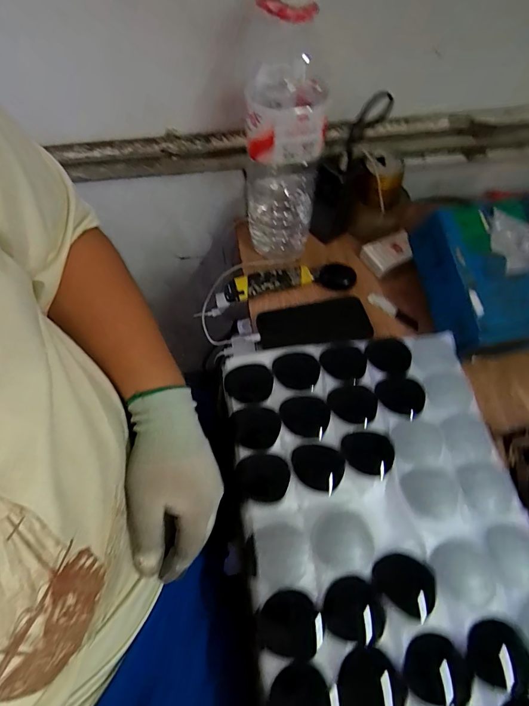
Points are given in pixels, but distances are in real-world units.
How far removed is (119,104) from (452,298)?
533 mm

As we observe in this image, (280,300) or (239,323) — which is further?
(239,323)

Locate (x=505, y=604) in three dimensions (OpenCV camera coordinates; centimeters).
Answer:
(20.8, 21.7, 30.7)

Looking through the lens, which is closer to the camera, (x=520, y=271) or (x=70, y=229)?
(x=70, y=229)

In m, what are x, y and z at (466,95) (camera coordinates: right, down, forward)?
(0.334, -0.426, 0.586)

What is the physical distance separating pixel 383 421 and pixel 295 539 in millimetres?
151

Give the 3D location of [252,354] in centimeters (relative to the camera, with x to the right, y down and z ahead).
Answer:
(-1.3, 0.2, 41.0)

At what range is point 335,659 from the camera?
0.288 meters

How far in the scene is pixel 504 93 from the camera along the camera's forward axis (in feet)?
1.994

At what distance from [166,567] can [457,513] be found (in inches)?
10.78

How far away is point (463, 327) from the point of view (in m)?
0.458

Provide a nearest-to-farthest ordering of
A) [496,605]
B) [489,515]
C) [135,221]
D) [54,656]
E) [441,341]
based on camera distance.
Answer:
[54,656] < [496,605] < [489,515] < [441,341] < [135,221]

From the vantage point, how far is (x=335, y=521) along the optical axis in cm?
33.5

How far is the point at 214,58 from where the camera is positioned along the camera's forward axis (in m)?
0.512

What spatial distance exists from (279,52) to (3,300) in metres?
0.450

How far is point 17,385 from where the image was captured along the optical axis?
20.5cm

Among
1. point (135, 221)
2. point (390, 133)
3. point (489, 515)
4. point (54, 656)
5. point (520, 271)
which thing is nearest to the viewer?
point (54, 656)

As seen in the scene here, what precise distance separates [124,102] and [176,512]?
0.544 metres

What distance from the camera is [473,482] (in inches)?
13.94

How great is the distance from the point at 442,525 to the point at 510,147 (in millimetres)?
652

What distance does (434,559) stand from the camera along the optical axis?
0.323m

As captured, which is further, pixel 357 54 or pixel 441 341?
pixel 357 54

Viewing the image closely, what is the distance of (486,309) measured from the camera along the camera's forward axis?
0.442 meters
